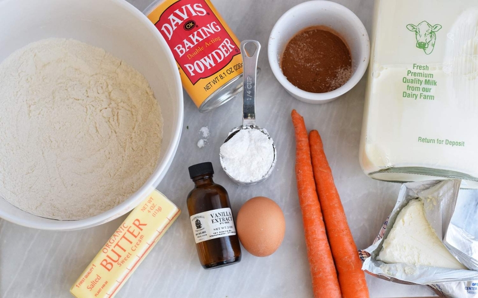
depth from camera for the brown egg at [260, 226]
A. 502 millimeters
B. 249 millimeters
A. 502 millimeters
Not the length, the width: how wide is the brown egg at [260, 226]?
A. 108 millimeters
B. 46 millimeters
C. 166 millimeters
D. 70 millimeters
B. 46 millimeters
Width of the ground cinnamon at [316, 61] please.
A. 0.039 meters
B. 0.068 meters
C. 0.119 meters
B. 0.068 meters
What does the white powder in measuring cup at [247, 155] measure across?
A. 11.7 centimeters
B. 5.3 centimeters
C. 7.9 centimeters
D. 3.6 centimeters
B. 5.3 centimeters
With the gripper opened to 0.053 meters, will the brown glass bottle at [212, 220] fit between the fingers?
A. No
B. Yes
B. Yes
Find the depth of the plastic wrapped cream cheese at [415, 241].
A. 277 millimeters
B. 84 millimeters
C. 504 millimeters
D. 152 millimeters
C. 504 millimeters
